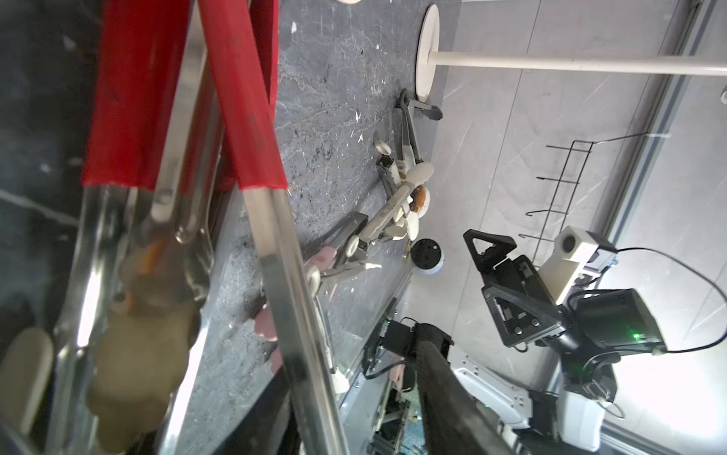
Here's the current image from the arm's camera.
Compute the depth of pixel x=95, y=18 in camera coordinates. 8.3 centimetres.
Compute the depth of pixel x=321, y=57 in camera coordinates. 19.1 centimetres.
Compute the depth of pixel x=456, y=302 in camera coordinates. 84.4 centimetres.
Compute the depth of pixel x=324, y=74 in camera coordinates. 19.9 centimetres.
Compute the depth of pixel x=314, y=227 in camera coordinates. 23.4 centimetres.
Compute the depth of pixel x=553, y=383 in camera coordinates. 77.9 centimetres.
